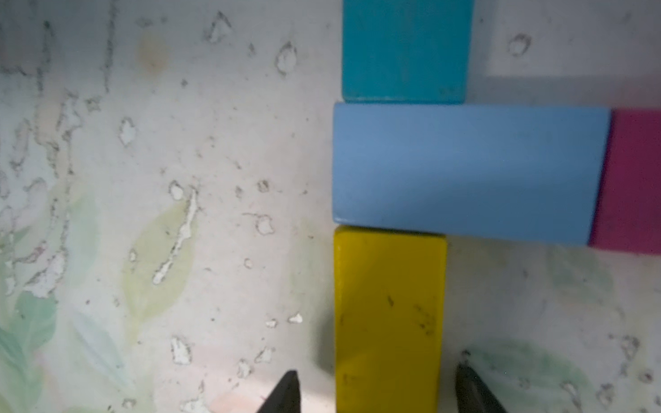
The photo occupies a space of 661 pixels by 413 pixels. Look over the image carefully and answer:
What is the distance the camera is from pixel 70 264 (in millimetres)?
133

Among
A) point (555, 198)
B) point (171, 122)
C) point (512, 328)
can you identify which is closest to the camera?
point (555, 198)

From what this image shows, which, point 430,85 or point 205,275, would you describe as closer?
point 430,85

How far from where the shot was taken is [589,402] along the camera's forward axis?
7.8 cm

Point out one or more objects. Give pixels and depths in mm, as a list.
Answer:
- light blue block (466, 173): 64 mm

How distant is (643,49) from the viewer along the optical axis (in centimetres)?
6.0

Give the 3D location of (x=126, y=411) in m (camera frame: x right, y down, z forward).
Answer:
(-0.086, 0.081, 0.140)

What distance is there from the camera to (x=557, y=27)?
65mm

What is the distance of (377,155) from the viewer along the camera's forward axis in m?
0.070

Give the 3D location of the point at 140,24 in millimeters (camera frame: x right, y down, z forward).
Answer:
(-60, -54, 104)

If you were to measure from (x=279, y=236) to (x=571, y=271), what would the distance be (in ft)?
0.280

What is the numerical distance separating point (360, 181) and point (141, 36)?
3.45 inches

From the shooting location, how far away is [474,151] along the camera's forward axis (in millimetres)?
63

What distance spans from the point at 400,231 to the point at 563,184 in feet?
0.119

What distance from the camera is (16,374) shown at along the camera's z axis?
0.519 feet

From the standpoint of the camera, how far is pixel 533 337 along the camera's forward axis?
8.0cm

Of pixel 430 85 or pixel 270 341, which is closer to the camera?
pixel 430 85

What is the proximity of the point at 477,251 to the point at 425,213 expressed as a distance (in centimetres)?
2.5
